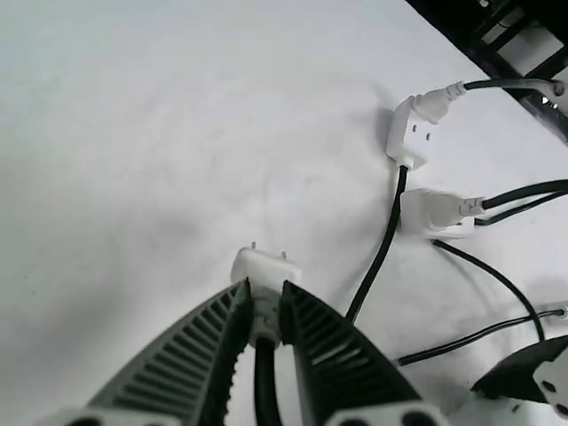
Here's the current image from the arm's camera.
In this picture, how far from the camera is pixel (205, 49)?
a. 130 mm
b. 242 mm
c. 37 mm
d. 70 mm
b
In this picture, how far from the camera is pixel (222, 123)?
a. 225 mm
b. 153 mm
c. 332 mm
a
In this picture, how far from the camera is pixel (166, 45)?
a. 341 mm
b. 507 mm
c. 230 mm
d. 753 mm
c
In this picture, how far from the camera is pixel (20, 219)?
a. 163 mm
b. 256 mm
a
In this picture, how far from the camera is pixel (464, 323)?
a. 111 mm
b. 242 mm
b
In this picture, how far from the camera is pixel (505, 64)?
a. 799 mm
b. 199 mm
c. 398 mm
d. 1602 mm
d
